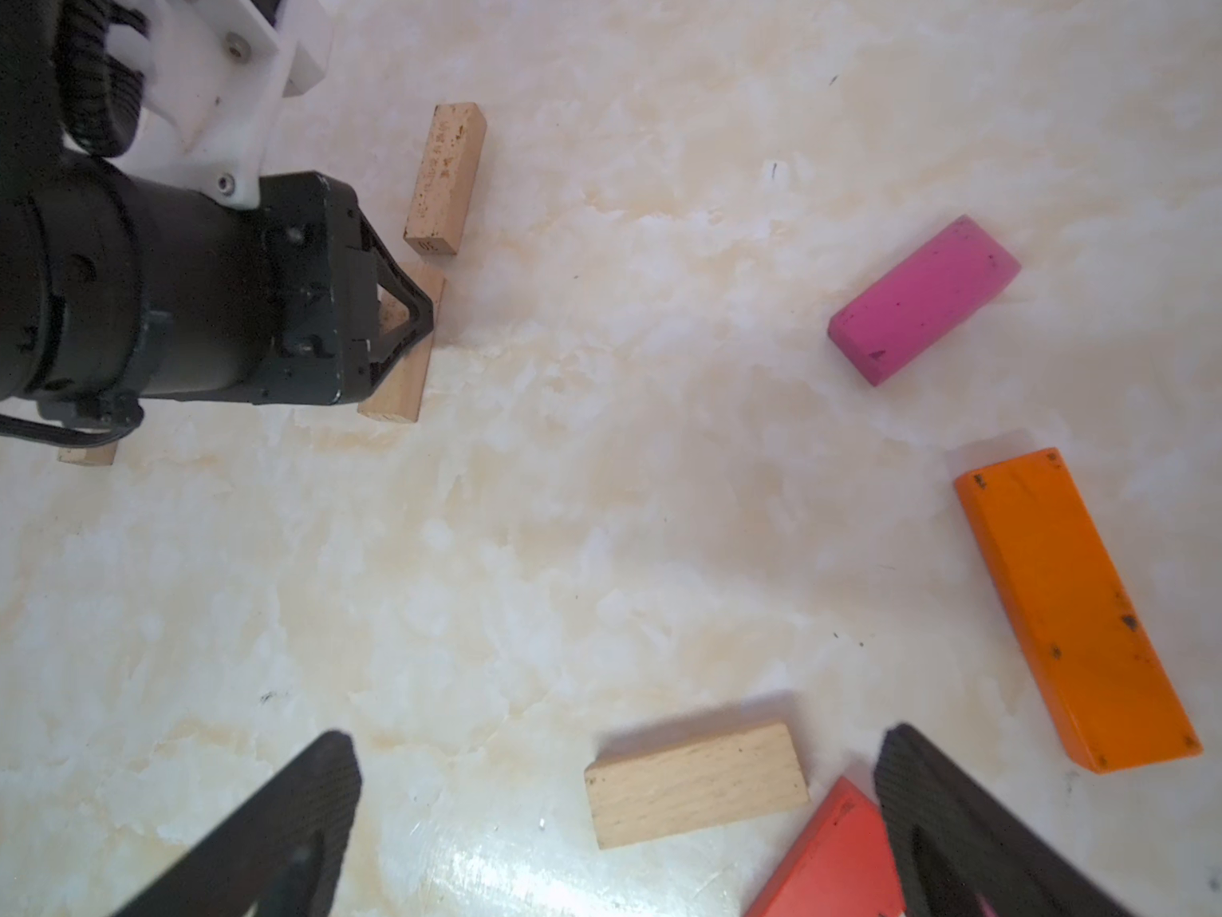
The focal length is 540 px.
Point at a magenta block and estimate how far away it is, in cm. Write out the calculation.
Pixel: (926, 299)
Edges: (896, 265), (949, 332)
Span in pixels = sqrt((949 - 896)**2 + (332 - 265)**2) = 85 px
Real span ~ 3.0 cm
Distance = focal length * real span / span in pixels = 540 * 3.0 / 85 = 19.1 cm
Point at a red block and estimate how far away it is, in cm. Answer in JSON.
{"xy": [830, 862], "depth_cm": 17.1}
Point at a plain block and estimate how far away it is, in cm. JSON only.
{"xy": [699, 782], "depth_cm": 18.7}
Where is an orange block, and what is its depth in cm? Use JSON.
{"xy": [1074, 606], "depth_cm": 16.7}
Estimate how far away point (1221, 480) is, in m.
0.176
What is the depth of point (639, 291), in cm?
25.0
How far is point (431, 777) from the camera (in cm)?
22.7
